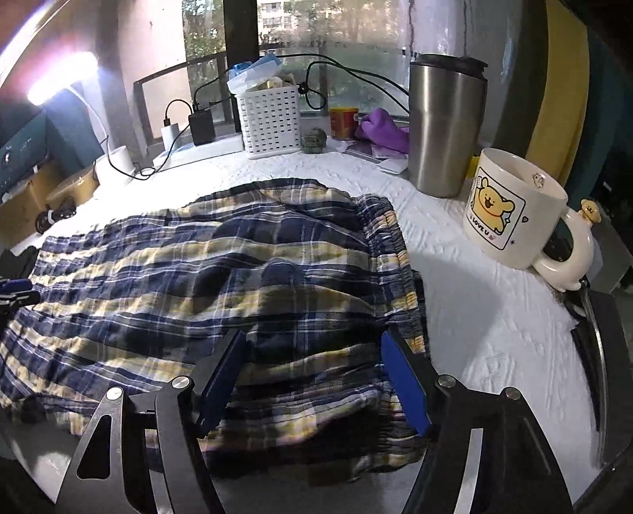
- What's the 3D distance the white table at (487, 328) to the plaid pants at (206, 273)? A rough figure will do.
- about 19 centimetres
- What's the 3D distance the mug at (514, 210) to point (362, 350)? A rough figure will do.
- about 16 centimetres
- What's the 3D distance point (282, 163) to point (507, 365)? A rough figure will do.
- about 36 centimetres
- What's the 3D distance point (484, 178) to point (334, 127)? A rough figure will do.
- about 32 centimetres
